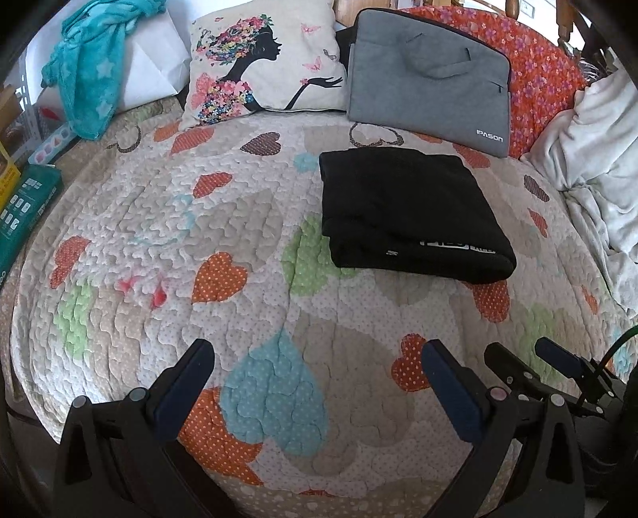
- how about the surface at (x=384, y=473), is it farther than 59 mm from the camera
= Yes
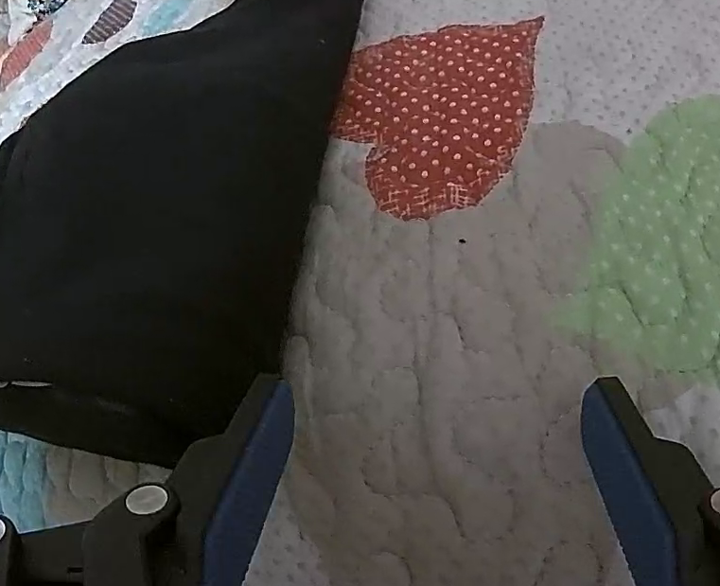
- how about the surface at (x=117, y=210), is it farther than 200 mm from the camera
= No
